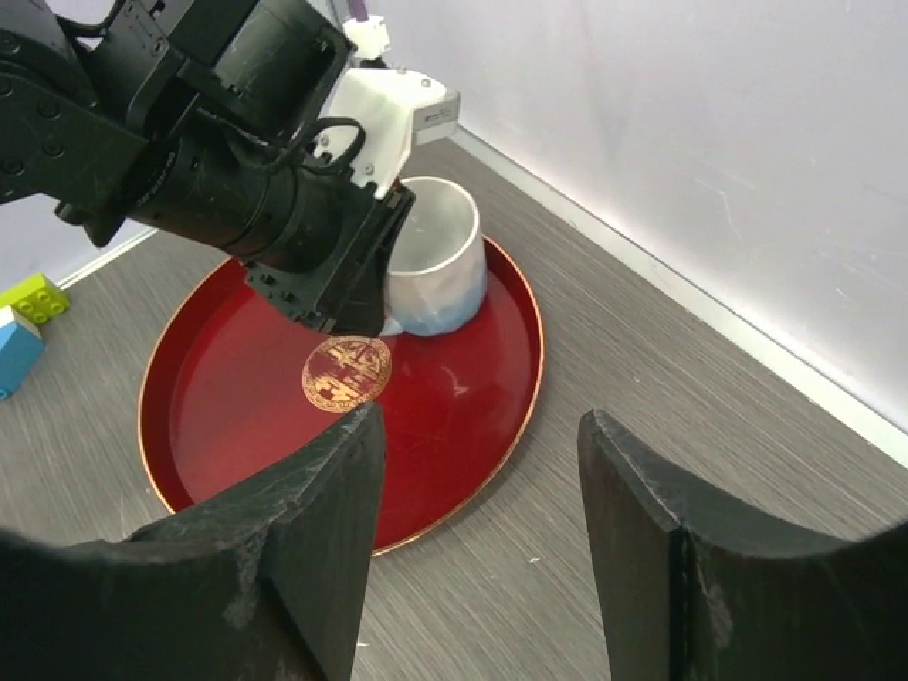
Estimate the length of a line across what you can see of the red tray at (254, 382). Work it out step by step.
Physical size ≈ 29.1 cm
Edge pixels: (140, 421), (537, 388)
Apparent size = √((537 - 140)² + (421 - 388)²) = 398 px
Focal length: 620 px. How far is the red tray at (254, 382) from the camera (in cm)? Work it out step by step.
Distance = focal length · physical size / apparent size = 620 · 29.1 / 398 = 45.3 cm
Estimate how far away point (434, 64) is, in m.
0.597
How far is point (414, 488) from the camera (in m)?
0.411
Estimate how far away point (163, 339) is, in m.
0.479
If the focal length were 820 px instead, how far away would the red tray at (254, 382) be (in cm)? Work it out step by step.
Distance = focal length · physical size / apparent size = 820 · 29.1 / 398 = 60.0 cm
